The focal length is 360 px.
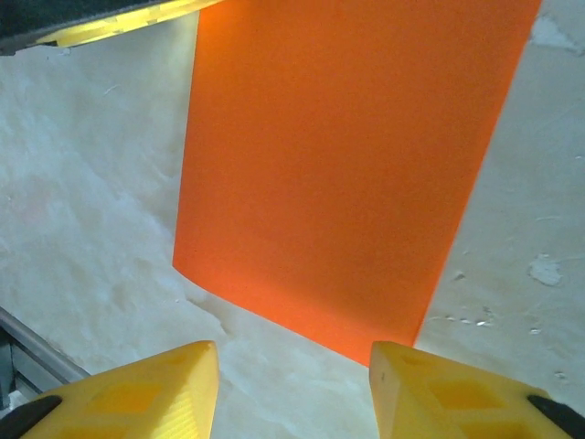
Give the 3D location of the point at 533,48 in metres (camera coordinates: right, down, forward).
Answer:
(0.055, -0.040, 0.081)

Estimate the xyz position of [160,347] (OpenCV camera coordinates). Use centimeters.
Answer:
(-6.4, 6.0, 17.3)

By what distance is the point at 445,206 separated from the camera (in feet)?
0.318

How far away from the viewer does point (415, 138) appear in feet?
0.318

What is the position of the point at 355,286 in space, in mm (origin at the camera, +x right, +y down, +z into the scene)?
(20, 20, 115)

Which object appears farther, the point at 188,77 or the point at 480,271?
the point at 188,77

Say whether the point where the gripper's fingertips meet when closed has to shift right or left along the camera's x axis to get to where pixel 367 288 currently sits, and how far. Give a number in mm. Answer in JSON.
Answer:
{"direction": "right", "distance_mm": 23}

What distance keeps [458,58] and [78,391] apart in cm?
11.0

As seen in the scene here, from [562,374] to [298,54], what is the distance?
0.374ft

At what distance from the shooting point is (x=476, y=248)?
0.314 ft

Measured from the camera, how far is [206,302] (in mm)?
151

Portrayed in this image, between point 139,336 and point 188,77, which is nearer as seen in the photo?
point 188,77

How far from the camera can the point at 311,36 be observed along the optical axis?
0.343ft

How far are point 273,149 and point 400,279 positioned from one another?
2.27 inches

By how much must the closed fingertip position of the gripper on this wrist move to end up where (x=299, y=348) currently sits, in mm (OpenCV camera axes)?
(2, 11, 39)

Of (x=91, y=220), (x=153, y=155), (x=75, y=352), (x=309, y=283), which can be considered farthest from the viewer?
(x=75, y=352)

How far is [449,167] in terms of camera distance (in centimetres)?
9.4

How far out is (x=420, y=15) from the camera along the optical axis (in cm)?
9.0

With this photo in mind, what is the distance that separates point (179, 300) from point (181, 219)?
3.8 centimetres

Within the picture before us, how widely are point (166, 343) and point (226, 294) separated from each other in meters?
0.051

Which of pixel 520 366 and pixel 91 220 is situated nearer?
pixel 520 366

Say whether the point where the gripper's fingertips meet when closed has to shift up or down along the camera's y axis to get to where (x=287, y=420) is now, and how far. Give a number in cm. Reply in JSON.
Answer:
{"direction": "down", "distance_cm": 4.3}

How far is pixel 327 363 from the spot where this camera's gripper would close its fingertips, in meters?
0.039

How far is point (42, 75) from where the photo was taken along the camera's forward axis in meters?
0.172

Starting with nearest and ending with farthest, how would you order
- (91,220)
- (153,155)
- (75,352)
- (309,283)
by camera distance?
(309,283)
(153,155)
(91,220)
(75,352)

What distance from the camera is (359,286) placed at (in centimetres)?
11.5

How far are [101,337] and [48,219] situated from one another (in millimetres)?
71
